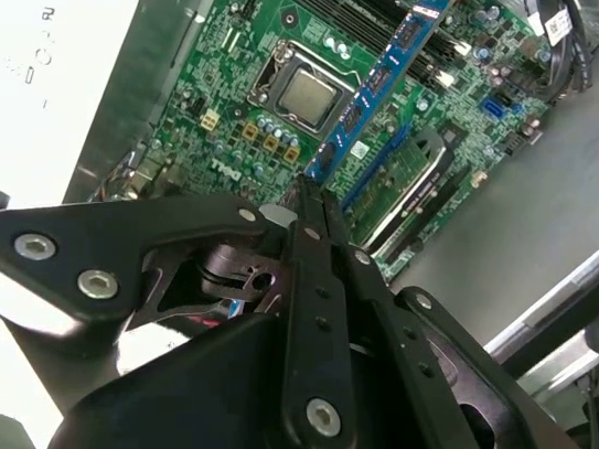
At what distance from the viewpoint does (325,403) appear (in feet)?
0.227

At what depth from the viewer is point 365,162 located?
35.1 centimetres

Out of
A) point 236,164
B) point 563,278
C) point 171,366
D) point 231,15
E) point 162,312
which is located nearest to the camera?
point 171,366

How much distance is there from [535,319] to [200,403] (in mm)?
217

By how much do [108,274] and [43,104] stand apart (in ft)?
0.483

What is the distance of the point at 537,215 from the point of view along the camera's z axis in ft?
0.963

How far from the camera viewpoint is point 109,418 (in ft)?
0.185

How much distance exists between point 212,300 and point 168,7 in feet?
0.561

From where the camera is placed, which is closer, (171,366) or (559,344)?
(171,366)

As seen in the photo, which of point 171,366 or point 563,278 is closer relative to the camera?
point 171,366

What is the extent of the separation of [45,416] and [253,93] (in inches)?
11.20

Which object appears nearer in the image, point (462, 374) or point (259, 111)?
point (462, 374)

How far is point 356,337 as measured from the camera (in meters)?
0.106

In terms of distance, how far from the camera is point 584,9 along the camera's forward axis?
0.895 ft

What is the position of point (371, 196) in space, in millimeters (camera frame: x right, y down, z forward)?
(52, -20, 323)

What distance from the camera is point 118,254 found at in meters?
0.080

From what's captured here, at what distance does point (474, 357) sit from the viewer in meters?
0.110

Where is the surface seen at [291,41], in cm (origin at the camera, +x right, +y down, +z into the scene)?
(-0.6, -12.6, 30.3)

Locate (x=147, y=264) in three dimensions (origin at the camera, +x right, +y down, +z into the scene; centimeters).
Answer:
(-3.2, 0.8, 9.0)

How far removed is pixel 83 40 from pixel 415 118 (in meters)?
0.237

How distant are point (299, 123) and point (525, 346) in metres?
0.208

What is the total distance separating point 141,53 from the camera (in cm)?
21.3

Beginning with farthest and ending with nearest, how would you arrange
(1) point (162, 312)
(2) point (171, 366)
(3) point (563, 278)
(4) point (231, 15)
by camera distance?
1. (4) point (231, 15)
2. (3) point (563, 278)
3. (1) point (162, 312)
4. (2) point (171, 366)
